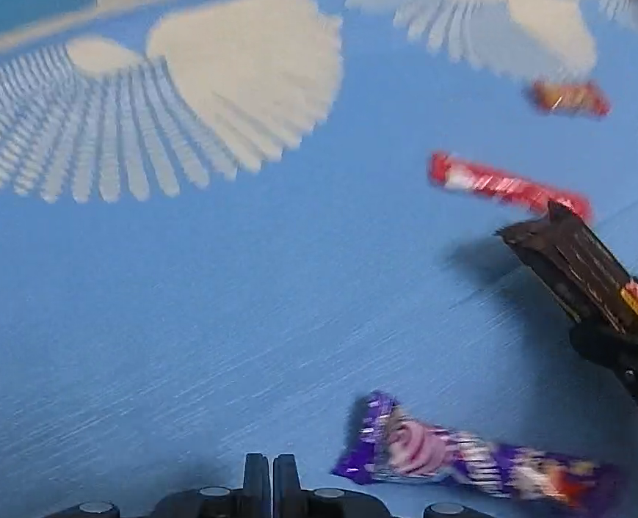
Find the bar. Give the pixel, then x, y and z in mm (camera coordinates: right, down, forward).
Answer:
[571,269], at (104, 2, 209)

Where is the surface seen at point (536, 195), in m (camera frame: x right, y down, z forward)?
(0.122, -0.038, 0.290)

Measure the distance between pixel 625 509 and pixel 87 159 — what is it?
299mm

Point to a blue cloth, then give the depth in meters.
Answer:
[64, 320], 0.202 meters

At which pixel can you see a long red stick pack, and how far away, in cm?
(509, 185), 29.0 cm

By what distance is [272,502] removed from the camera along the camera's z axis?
0.356 feet

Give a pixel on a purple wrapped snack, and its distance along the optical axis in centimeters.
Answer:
(476, 460), 18.4 centimeters

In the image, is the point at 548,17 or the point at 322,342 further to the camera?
the point at 548,17

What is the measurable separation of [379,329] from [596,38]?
40.2cm

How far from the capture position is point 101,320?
0.672ft

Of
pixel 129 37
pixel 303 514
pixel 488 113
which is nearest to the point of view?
pixel 303 514

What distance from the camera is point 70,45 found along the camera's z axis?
27.9 centimetres

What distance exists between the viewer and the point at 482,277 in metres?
0.250

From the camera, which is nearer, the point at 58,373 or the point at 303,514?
the point at 303,514

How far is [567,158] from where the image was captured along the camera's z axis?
0.318 meters

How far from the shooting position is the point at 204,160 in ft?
0.855

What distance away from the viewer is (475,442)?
189 mm

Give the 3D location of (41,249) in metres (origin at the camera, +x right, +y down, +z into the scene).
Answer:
(-0.120, -0.007, 0.217)

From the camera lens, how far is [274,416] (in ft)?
0.643

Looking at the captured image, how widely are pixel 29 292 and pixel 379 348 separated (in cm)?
14.8

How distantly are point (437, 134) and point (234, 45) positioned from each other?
0.130 m
